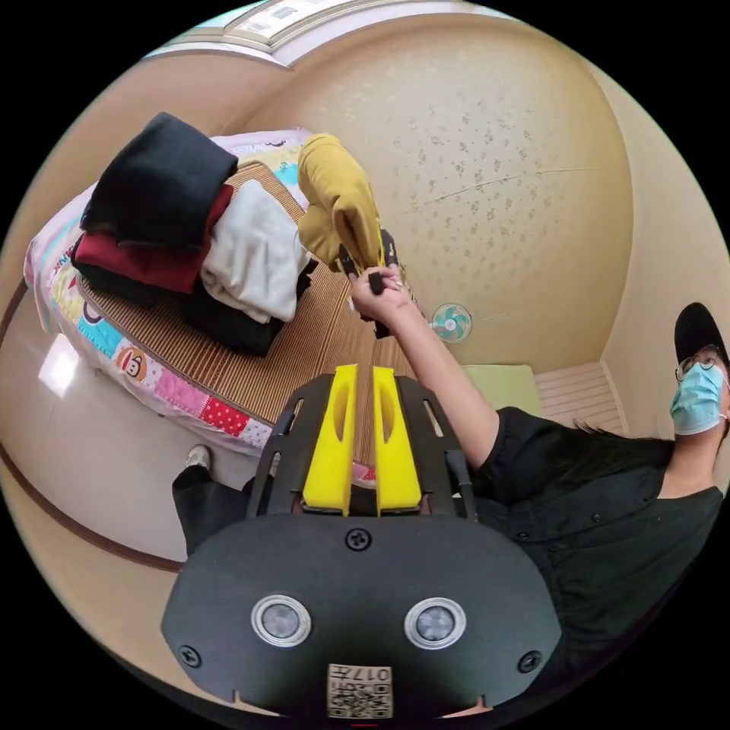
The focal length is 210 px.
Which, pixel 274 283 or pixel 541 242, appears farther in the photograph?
pixel 541 242

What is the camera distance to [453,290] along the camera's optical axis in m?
1.71

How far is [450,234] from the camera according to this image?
1303mm

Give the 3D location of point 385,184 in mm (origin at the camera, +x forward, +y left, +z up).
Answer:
(1083, -105, 1246)

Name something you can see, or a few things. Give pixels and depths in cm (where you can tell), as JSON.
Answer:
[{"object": "black shirt", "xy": [601, 502]}, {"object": "speckled cream wall", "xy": [517, 190]}, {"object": "small teal fan", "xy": [452, 322], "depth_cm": 166.6}, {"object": "striped brown woven mat", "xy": [304, 357], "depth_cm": 63.1}, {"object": "patchwork cartoon-print bedsheet", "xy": [160, 376]}, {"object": "mustard-yellow ribbed long-sleeve garment", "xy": [338, 201]}]

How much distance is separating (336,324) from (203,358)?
507 mm

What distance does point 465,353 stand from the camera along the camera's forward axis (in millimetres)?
2338

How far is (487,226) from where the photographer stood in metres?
1.18

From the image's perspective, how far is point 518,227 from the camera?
111.4cm

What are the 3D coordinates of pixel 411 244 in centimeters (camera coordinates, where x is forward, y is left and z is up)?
(143.2, -32.2, 97.4)

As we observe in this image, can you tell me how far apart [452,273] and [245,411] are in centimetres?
174.7

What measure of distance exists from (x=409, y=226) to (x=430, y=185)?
1.111 feet

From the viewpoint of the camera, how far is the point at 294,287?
17.02 inches

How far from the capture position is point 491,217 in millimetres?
1121

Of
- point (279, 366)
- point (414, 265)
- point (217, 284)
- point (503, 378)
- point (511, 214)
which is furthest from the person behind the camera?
point (503, 378)

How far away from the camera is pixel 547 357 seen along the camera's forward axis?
2.11 meters

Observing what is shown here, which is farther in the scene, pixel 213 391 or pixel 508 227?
pixel 508 227

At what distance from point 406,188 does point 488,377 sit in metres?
2.13
